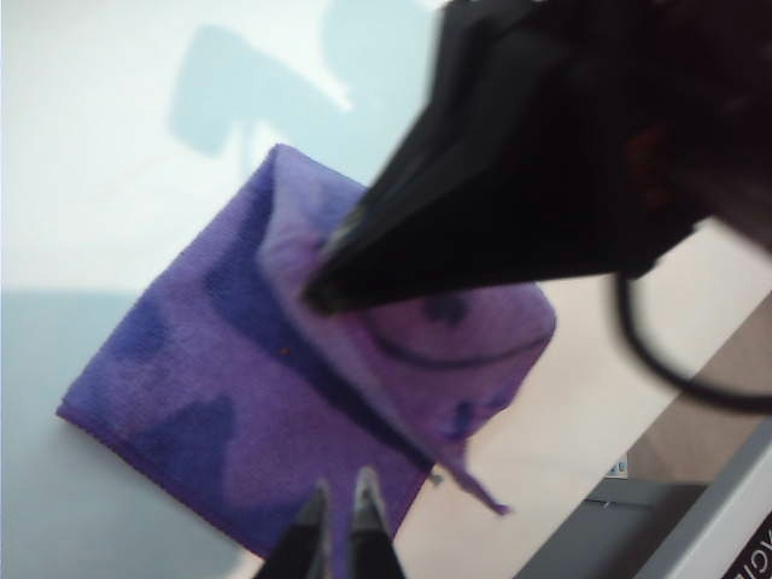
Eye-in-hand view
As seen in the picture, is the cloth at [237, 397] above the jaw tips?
yes
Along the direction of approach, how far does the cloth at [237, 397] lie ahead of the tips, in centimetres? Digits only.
12.0
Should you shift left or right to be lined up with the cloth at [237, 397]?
left
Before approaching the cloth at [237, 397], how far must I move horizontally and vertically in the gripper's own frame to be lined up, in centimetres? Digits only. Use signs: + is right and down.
(-6.1, 7.6)
